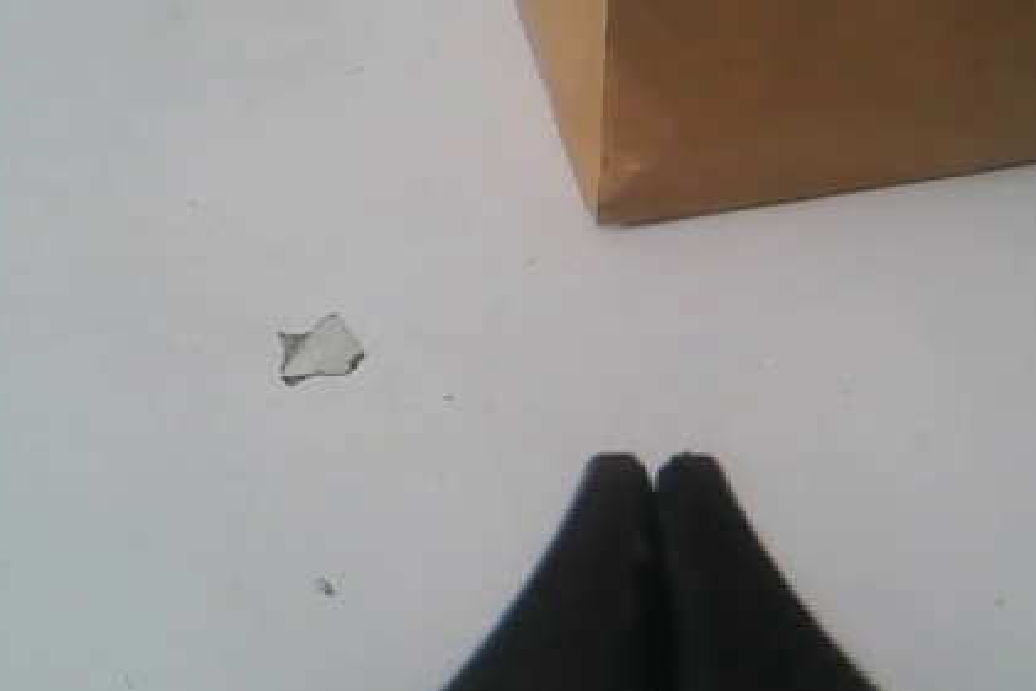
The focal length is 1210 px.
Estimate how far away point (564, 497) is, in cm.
28.1
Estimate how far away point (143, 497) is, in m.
0.277
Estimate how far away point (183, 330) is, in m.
0.316
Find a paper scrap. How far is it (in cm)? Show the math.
Location: (316, 345)
Edge pixels: (278, 367), (356, 337)
Size in the image = √((356 - 278)² + (367 - 337)²) = 84 px
Real size ≈ 2.1 cm
Distance from the camera = focal length · real size / size in the image = 1210 · 2.1 / 84 = 30.2 cm
